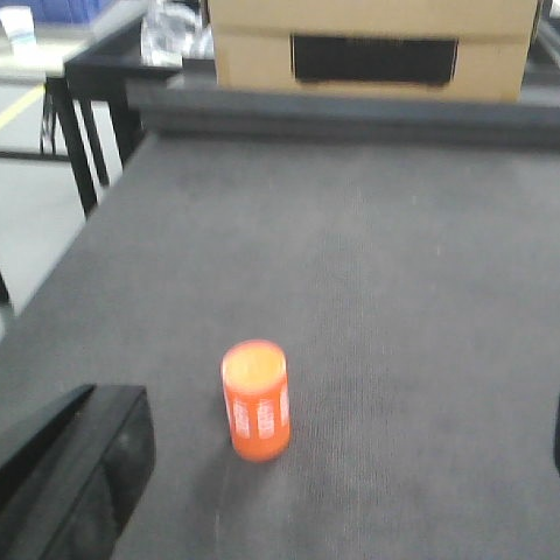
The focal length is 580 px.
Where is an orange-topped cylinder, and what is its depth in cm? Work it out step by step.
Pixel: (252, 368)
Edges: (252, 341), (260, 461)
Span in the image = √((260 − 252)² + (461 − 341)²) = 120 px
True span ≈ 9.2 cm
Depth = focal length × true span ÷ span in the image = 580 × 9.2 ÷ 120 = 44.5 cm
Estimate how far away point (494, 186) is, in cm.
80.6
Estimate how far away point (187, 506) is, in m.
0.407
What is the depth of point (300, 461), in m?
0.440
